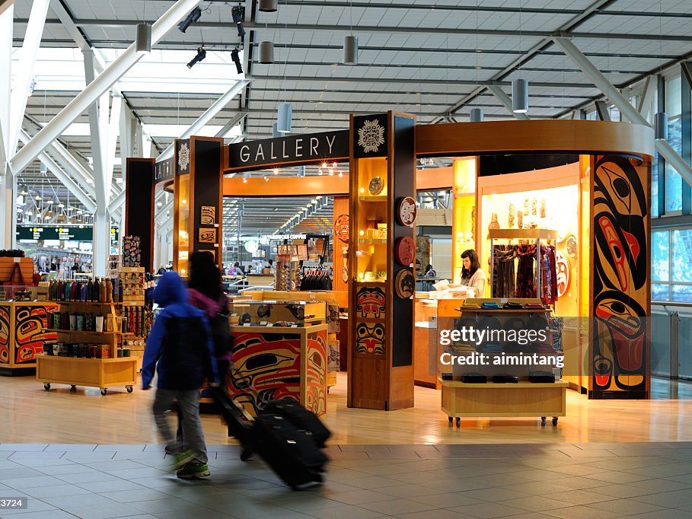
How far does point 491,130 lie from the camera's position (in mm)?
8293

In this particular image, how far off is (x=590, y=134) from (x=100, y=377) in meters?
5.78

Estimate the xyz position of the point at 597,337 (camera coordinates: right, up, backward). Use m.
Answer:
(2.81, -0.87, -9.15)

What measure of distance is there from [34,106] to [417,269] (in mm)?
11649

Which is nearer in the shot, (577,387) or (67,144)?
(577,387)

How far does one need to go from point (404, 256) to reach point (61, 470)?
407cm

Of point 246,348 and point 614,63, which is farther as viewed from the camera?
point 614,63

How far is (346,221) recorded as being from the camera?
15.2m

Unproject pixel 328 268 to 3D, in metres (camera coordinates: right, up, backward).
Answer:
(-0.52, -0.26, -24.43)

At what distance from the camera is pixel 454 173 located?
1244cm

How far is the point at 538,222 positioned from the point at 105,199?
33.3 ft

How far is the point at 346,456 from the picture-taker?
5.98m

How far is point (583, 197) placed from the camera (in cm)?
939

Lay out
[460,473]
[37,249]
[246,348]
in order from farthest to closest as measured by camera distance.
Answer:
1. [37,249]
2. [246,348]
3. [460,473]

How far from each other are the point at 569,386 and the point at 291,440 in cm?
585

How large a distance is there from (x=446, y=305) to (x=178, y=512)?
557 centimetres

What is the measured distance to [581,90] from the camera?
1933cm

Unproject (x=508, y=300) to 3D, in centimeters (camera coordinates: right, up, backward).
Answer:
(152, -38, -766)

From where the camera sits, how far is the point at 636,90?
62.8 ft

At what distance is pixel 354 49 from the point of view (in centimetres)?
1147

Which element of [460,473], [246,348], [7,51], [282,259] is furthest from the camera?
[282,259]

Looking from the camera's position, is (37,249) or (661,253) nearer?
(661,253)

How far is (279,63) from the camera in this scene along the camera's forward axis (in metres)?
16.8
